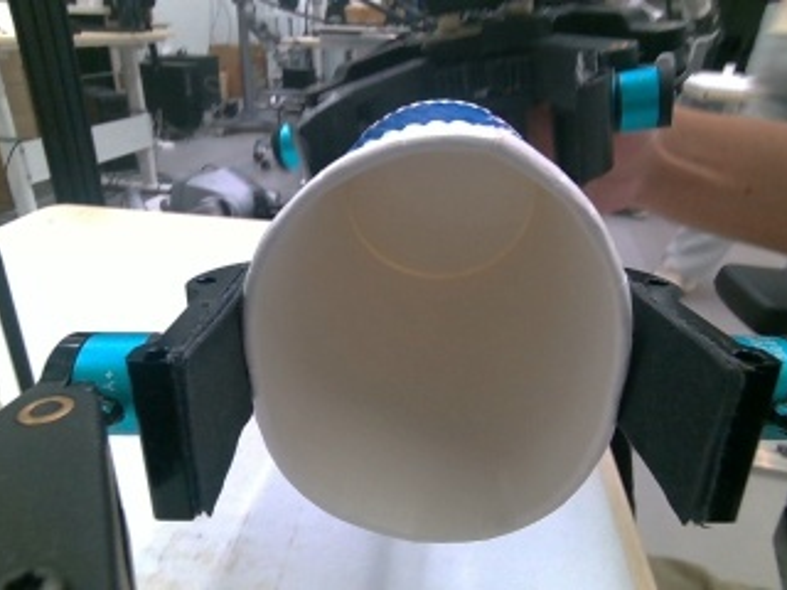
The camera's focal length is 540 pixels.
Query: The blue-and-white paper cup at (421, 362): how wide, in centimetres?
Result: Just about 6.5 centimetres.
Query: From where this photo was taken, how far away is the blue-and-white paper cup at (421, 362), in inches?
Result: It's about 3.7 inches away.
